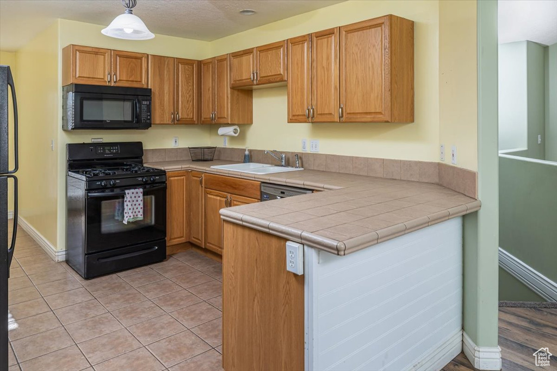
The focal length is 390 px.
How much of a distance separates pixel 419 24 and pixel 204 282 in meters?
2.63

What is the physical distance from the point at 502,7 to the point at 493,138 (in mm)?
2729

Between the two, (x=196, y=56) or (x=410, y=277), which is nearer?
(x=410, y=277)

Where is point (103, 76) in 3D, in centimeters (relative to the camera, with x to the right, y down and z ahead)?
(-168, -105, 379)

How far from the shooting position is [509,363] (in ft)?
7.04

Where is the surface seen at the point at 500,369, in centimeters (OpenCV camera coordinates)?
(117, 98, 208)

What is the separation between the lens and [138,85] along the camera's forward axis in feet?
13.3

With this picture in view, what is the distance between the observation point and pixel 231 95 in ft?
13.6

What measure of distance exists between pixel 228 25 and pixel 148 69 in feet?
3.13

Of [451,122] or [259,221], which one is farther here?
[451,122]

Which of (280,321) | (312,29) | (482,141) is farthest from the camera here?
(312,29)

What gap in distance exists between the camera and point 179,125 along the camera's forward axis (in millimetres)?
4730

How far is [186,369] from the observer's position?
2.12 m

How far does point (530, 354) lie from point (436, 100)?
5.47ft

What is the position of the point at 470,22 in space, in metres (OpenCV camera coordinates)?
(1.04, -0.88, 2.13)

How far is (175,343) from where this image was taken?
239 cm

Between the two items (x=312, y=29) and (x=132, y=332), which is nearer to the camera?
(x=132, y=332)

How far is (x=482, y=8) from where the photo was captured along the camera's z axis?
2.03m

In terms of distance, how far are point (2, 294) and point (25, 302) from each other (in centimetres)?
149

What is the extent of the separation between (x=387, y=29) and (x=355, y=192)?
45.7 inches

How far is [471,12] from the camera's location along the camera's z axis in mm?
2111

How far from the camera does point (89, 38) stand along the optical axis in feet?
13.0

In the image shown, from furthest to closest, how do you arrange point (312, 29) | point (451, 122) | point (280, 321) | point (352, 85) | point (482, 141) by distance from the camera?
1. point (312, 29)
2. point (352, 85)
3. point (451, 122)
4. point (482, 141)
5. point (280, 321)
